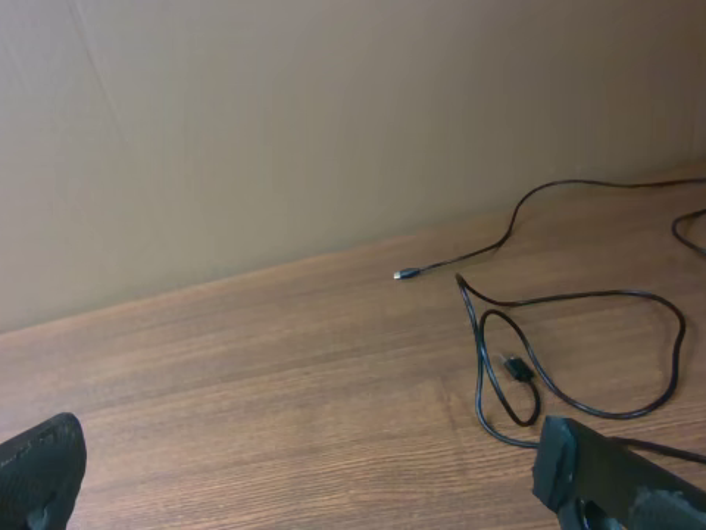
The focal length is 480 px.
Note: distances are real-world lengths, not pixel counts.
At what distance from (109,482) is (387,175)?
0.440 meters

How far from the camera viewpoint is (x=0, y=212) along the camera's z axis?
0.575m

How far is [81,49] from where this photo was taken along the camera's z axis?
50.5 cm

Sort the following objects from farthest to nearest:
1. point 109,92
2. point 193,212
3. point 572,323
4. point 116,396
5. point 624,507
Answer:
point 193,212, point 109,92, point 116,396, point 572,323, point 624,507

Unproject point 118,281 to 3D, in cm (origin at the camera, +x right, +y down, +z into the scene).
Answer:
(-32.4, 2.3, 63.3)

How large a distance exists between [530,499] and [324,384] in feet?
0.582

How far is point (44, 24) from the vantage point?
49.1cm

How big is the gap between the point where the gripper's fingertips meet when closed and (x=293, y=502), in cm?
24.0

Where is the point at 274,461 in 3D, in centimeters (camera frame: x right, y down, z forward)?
(-5.6, 13.9, 33.4)

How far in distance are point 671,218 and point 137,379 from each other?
1.852ft

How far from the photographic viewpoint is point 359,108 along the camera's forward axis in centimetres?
56.3

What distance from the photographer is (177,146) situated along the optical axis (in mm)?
562

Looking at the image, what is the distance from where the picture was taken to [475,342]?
15.87 inches

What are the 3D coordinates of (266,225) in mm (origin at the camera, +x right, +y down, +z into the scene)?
(-113, -51, 617)

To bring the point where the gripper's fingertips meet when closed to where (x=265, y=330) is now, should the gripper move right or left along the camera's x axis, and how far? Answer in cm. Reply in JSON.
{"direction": "left", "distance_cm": 8.5}

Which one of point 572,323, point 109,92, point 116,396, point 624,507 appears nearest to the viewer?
point 624,507

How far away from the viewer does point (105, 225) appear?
23.47 inches

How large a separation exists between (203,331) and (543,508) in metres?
0.374

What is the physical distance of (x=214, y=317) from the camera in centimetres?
54.1

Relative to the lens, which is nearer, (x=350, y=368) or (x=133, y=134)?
(x=350, y=368)

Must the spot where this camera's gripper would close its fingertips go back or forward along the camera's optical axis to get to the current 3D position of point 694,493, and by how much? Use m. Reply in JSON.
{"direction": "back", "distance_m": 0.028}

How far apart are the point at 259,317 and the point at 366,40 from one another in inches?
12.97

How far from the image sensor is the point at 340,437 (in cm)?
34.1

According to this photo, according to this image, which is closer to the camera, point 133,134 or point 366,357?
point 366,357

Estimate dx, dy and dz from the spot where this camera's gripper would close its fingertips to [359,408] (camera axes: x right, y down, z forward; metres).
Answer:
(0.012, 0.074, 0.270)

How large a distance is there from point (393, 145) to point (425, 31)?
5.06 inches

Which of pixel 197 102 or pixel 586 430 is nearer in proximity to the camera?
pixel 586 430
